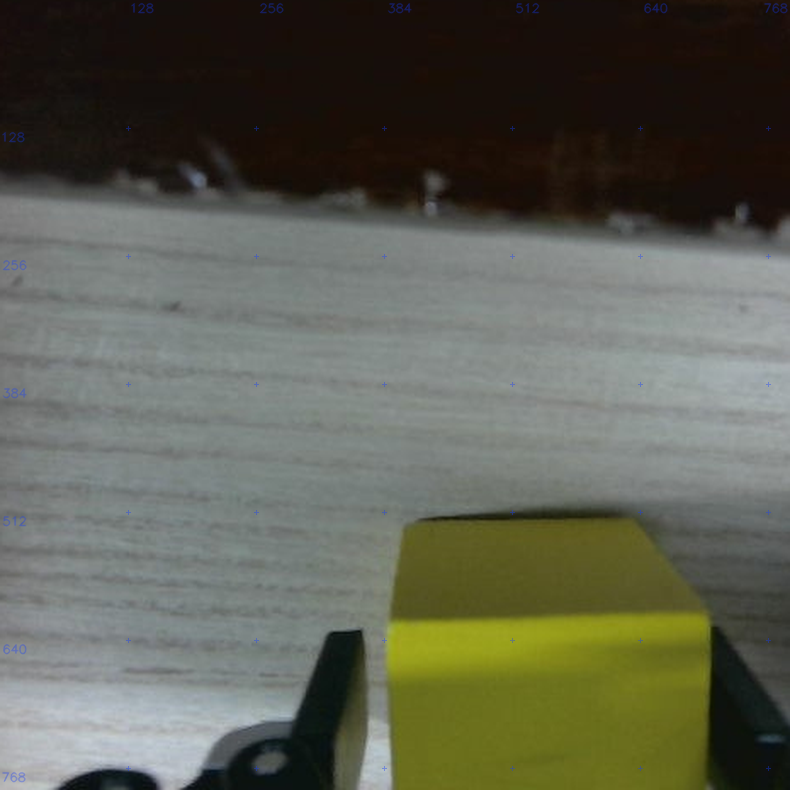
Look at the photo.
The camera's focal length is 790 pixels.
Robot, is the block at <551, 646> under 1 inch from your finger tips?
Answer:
no
